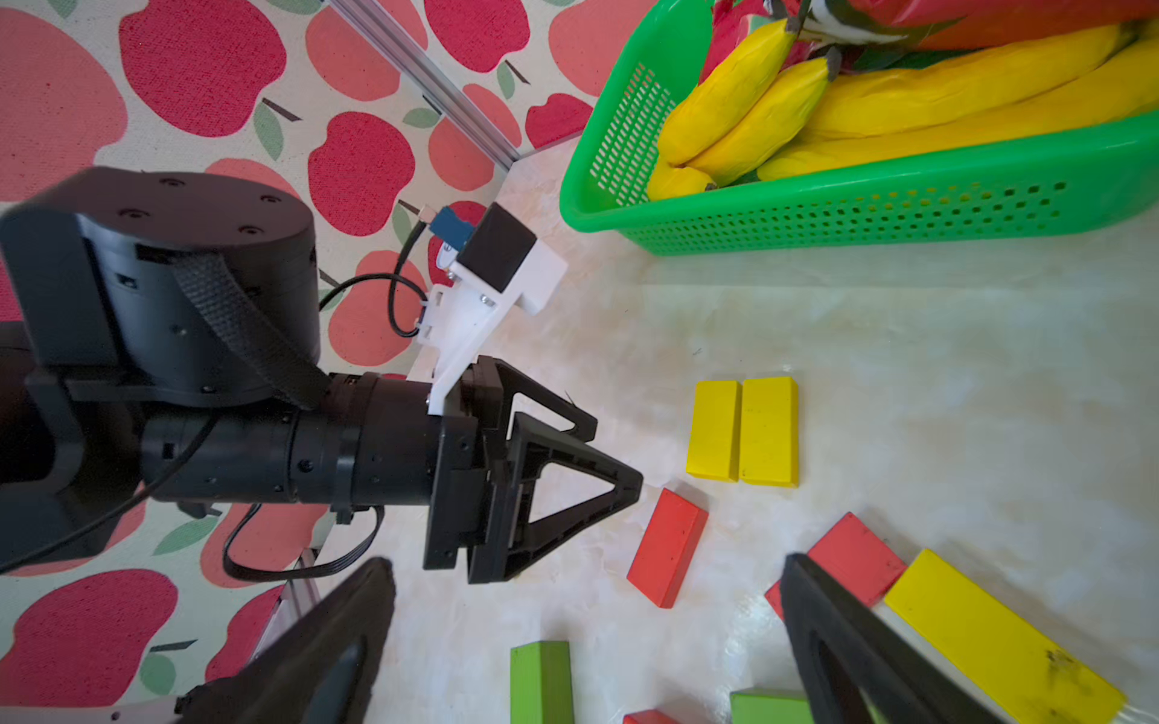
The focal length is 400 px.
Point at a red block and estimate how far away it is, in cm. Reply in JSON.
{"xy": [678, 521], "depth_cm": 26.0}
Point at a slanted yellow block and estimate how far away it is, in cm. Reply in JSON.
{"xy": [714, 446], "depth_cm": 26.4}
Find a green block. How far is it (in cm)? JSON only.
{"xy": [541, 662], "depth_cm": 26.6}
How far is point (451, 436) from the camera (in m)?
0.160
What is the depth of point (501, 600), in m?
0.343
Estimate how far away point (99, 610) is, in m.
0.511
